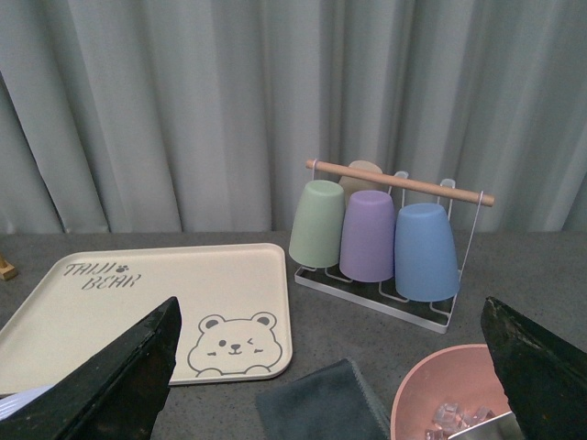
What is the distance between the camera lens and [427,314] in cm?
49.0

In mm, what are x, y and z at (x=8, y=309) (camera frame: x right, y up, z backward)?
(-414, -123, -525)

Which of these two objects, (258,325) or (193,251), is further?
(193,251)

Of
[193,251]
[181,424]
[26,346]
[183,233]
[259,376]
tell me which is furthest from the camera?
[183,233]

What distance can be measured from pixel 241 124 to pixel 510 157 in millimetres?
464

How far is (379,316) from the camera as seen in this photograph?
0.500 meters

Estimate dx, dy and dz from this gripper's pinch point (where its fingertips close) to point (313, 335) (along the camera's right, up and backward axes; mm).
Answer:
(17, -121, -373)

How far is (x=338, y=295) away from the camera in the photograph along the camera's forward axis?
53.8 centimetres

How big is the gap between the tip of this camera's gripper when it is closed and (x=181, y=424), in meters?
0.346

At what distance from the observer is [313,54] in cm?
55.1

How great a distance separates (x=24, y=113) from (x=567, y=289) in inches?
34.58

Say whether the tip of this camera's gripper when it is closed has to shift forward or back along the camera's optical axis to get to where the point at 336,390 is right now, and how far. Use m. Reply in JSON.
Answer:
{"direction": "forward", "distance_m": 0.288}

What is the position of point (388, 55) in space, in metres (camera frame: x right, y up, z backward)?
(0.146, 0.261, -0.559)

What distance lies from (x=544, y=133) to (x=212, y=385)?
2.181 ft

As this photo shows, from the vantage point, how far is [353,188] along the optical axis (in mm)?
533

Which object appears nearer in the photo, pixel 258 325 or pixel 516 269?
pixel 258 325

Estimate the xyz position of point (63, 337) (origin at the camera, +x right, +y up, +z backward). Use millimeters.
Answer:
(-301, -149, -474)

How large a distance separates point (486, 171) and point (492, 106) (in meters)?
0.115

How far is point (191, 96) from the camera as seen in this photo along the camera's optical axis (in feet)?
1.887

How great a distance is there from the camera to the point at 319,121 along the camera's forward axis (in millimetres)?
602

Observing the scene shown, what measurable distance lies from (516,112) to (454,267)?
334mm

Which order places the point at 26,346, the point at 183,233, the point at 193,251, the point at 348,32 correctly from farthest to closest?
the point at 183,233
the point at 193,251
the point at 348,32
the point at 26,346

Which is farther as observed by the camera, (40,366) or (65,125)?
(65,125)

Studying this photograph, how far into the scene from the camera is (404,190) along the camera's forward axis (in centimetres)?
49.8

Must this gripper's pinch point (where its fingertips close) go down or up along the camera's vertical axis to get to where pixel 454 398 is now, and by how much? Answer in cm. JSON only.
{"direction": "down", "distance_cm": 14.1}

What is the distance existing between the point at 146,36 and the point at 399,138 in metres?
0.449

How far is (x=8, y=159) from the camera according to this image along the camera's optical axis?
24.13 inches
